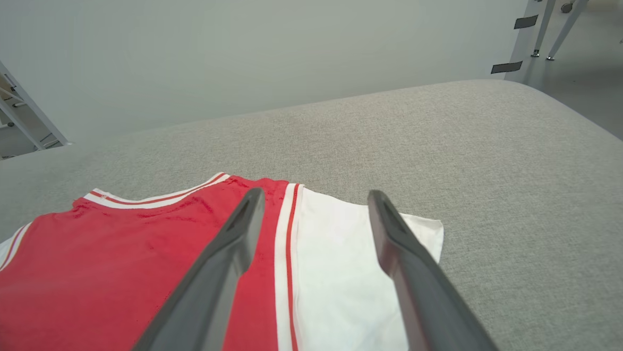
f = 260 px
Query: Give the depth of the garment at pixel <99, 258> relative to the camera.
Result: The scene depth at the garment at pixel <99, 258> is 22 centimetres.
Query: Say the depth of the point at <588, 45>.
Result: The point at <588, 45> lies at roughly 142 centimetres from the camera.
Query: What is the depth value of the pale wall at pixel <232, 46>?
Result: The distance from the camera to the pale wall at pixel <232, 46> comes out to 55 centimetres.
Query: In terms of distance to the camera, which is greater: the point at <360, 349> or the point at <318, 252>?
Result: Checking the point at <360, 349> against the point at <318, 252>, the farther from the camera turns out to be the point at <318, 252>.
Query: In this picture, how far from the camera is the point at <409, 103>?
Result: Relative to the camera, the point at <409, 103> sits at a depth of 37 centimetres.
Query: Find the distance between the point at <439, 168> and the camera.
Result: From the lens, the point at <439, 168> is about 26 centimetres away.
